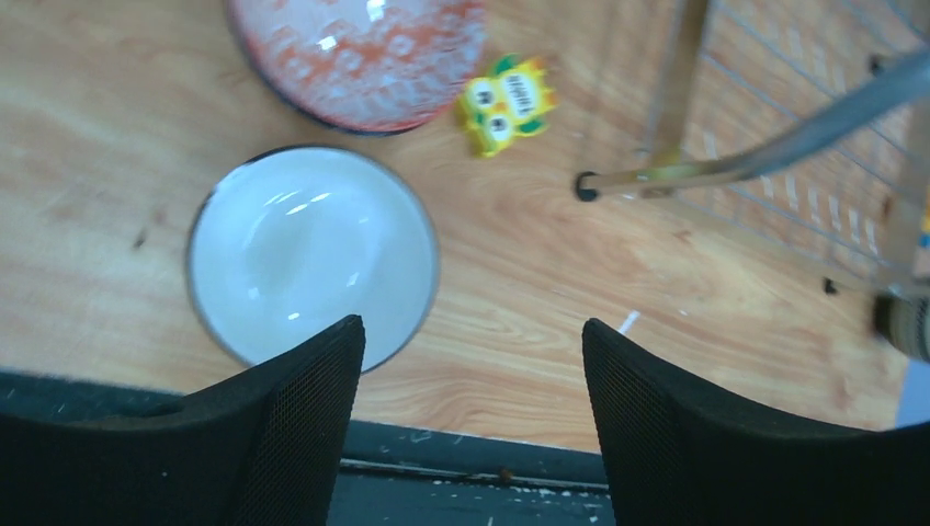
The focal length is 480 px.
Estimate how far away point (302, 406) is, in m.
0.097
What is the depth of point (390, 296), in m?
0.248
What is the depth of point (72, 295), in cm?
22.8
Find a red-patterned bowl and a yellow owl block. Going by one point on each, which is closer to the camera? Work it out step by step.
Red-patterned bowl: pixel (370, 60), depth ≈ 26.0 cm
Yellow owl block: pixel (505, 101), depth ≈ 30.8 cm
Compare the depths: 26.0 < 30.8
Answer: red-patterned bowl
